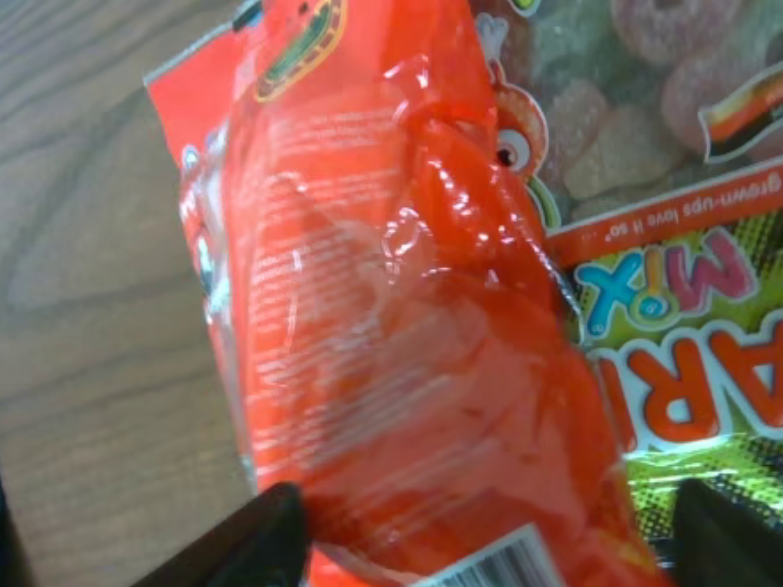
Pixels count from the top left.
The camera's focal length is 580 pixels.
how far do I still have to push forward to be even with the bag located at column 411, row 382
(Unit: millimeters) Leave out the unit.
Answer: 6
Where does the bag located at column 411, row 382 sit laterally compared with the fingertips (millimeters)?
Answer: 11 to the left
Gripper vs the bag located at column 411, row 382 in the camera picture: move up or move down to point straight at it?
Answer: up
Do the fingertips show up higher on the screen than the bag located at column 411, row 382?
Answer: no
